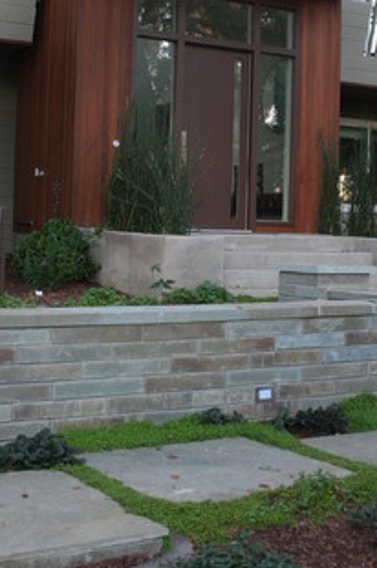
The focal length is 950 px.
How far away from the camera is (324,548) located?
3316 millimetres

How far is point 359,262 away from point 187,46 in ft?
9.56

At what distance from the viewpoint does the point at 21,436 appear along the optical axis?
4.33m

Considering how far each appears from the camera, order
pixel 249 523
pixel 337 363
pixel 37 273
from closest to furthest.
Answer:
pixel 249 523 < pixel 337 363 < pixel 37 273

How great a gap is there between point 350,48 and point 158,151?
457 cm

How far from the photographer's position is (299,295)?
6.61 m

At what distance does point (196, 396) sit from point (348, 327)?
1078 mm

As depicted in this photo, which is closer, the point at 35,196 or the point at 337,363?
the point at 337,363

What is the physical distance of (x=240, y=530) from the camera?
3397 mm

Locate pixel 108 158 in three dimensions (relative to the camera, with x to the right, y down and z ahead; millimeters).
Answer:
(-789, -1244, 9427)

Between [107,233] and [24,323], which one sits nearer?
[24,323]

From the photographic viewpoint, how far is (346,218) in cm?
1020

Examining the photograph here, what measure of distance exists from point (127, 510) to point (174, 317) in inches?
59.7

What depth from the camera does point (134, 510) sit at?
3530 millimetres

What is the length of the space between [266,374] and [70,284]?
4032mm

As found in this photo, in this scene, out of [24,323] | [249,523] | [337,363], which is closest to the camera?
[249,523]

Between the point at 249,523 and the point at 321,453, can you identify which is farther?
the point at 321,453

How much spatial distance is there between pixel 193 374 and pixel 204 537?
5.61 ft

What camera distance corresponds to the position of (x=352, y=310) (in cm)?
550

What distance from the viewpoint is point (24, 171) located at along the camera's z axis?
11.1m

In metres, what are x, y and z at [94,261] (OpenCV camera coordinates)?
(-0.89, -0.22, 9.04)

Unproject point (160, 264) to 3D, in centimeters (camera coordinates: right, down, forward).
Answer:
(-24, -16, 800)

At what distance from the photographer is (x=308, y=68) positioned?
420 inches
